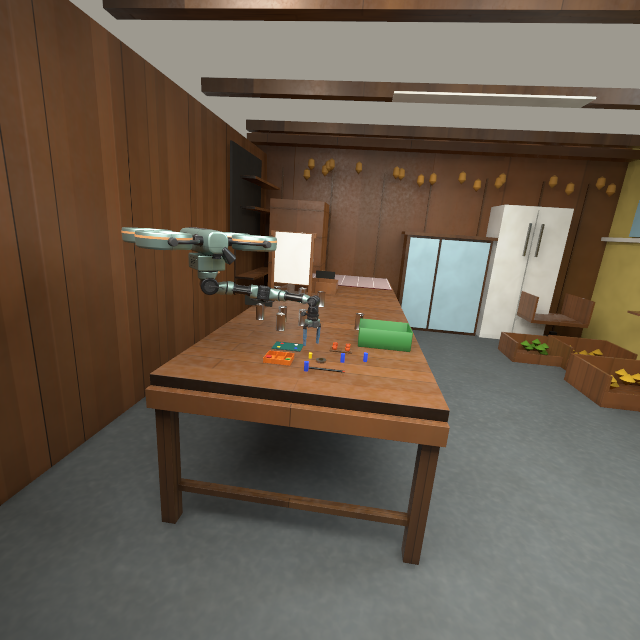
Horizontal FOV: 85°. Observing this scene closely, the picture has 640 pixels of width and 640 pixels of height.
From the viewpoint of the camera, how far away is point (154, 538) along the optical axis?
1.794 m

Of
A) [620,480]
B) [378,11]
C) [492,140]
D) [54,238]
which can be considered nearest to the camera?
[54,238]

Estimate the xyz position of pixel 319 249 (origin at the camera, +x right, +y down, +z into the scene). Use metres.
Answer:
(-0.008, -1.113, 5.468)

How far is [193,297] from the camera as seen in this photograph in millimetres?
3932

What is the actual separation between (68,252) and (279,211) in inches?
140.58

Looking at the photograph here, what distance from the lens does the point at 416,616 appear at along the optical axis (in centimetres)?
151.5

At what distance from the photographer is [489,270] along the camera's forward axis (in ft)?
18.751

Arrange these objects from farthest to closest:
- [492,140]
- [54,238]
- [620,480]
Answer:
[492,140] > [620,480] > [54,238]

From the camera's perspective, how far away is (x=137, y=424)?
2.759 m

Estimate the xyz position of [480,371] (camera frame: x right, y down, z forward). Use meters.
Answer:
(2.026, 0.650, 4.371)

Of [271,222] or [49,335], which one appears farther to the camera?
[271,222]

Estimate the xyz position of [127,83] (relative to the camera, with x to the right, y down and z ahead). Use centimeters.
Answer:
(-143.1, -175.8, 257.4)

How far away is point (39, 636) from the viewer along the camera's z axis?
1350mm

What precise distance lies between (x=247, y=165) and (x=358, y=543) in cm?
482.1

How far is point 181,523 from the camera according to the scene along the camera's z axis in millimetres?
1893

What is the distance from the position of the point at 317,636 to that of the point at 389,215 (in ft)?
19.116

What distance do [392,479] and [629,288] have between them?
532.8 centimetres

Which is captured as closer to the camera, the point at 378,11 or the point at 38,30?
the point at 38,30

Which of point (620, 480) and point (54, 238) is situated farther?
point (620, 480)

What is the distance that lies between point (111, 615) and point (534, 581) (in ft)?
6.380

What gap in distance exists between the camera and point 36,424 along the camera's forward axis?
6.882 ft

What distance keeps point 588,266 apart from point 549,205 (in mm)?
1272

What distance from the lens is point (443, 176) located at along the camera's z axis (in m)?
5.891
